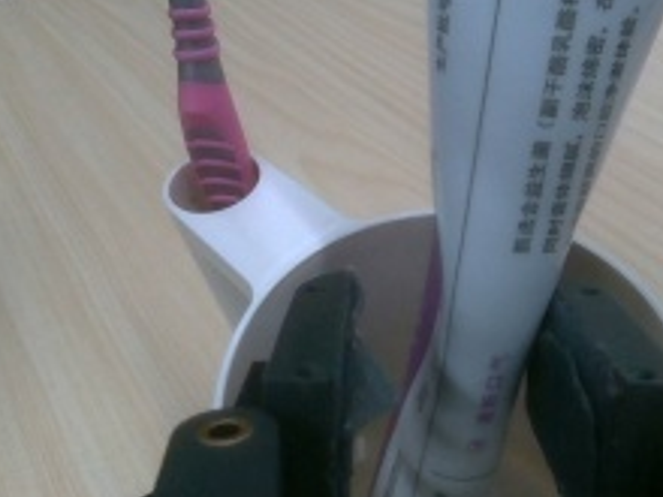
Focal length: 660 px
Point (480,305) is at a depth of 8 centimeters.
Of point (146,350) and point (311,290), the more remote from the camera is point (146,350).
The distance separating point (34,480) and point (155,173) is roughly 14 centimeters.
